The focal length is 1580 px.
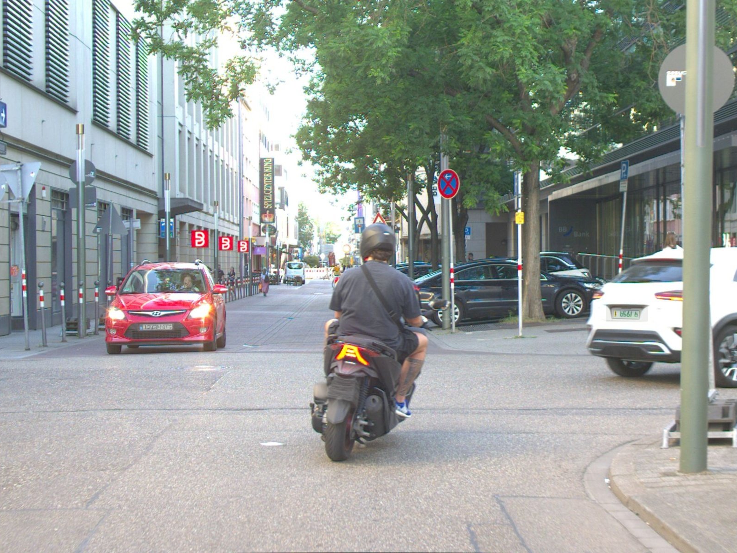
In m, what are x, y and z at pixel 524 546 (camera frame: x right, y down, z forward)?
(0.82, 1.41, 8.29)

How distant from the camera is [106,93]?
46184 millimetres

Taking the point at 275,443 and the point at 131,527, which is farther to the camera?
the point at 275,443

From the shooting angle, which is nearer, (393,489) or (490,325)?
(393,489)

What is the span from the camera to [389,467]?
11102 millimetres

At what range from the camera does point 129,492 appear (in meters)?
9.82

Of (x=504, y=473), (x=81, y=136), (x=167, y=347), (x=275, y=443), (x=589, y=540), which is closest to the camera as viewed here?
(x=589, y=540)

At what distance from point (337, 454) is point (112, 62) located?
37916mm

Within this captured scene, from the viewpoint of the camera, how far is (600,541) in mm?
8527

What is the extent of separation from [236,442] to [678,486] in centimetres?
378

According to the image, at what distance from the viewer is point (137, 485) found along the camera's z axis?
1016cm

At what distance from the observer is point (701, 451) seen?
1021 cm

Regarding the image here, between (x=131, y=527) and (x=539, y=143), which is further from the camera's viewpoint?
(x=539, y=143)

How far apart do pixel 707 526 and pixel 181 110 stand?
61.9 m

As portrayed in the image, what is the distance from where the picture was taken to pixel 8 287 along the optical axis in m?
32.7

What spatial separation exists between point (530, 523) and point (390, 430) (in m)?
2.21

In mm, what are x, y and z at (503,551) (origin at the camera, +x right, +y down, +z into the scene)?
(700, 1418, 8207)

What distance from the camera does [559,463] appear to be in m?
11.4

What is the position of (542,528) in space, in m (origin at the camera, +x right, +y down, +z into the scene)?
(0.98, 1.41, 8.90)

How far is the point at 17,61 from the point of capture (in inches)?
1344

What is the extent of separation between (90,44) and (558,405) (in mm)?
30267

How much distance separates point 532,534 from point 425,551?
0.83 m

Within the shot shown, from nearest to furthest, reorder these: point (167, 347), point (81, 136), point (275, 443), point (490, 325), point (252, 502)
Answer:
point (252, 502)
point (275, 443)
point (167, 347)
point (490, 325)
point (81, 136)
